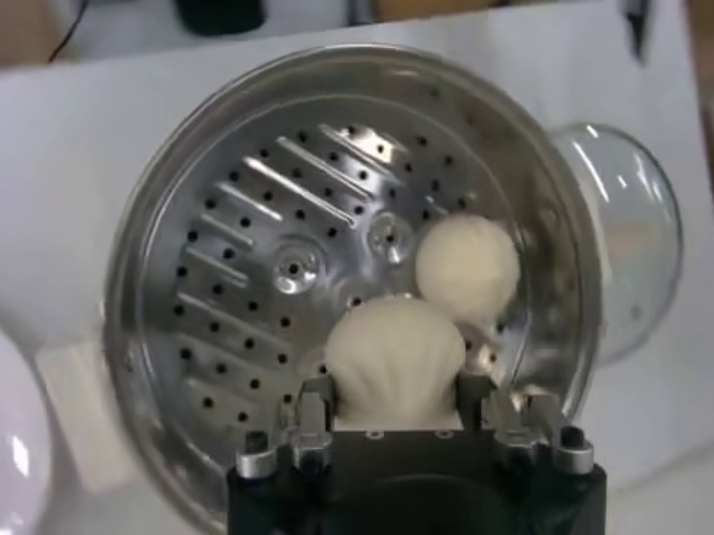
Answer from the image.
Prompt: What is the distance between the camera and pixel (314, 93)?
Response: About 32.0 centimeters.

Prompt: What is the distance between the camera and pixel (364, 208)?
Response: About 34.0 centimeters.

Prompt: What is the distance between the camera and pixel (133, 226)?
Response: About 23.8 centimeters.

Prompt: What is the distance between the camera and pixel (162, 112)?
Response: About 44.2 centimeters.

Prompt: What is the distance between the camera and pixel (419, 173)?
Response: About 35.1 centimeters.

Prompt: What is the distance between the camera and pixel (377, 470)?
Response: About 14.5 centimeters.

